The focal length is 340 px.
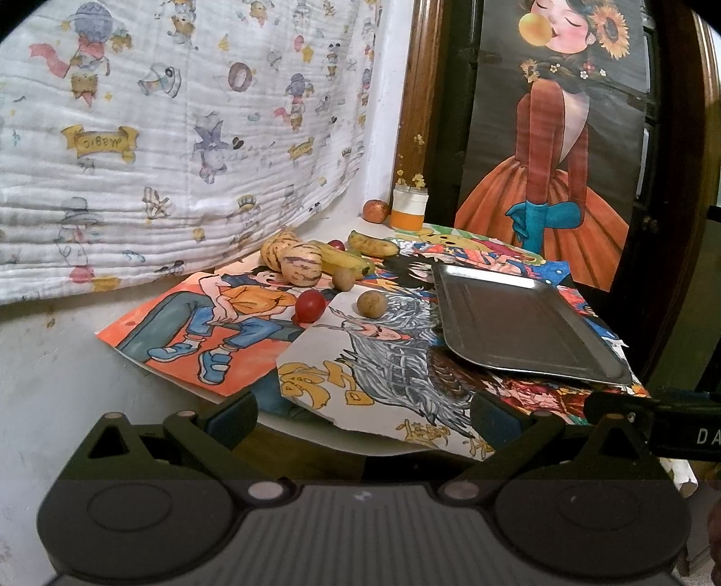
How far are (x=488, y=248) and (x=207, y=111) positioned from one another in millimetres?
646

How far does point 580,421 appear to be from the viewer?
0.21 metres

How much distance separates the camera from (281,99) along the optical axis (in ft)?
1.15

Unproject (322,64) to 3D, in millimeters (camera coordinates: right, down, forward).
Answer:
(-61, -374, 400)

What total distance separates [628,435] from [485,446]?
0.11m

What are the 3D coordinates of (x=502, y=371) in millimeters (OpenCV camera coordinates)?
(121, 51, 271)

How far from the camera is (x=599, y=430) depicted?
0.07 meters

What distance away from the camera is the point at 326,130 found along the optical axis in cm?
48.7

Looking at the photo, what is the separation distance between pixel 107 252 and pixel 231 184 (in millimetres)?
158

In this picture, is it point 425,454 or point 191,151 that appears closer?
point 425,454

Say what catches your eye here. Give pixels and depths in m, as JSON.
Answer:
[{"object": "white-orange jar", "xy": [408, 208], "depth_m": 0.735}, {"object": "red cherry tomato", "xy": [310, 305], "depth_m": 0.297}, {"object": "apple", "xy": [376, 211], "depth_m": 0.788}, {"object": "empty metal tray", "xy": [518, 325], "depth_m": 0.362}]

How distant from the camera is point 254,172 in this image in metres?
0.36

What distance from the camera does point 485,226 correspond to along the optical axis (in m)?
0.99

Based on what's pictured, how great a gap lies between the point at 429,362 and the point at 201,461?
20.7 cm

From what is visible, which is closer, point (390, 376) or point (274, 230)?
point (390, 376)

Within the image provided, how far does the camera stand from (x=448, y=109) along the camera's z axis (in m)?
0.88

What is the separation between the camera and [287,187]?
43.4 cm

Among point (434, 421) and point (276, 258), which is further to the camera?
point (276, 258)
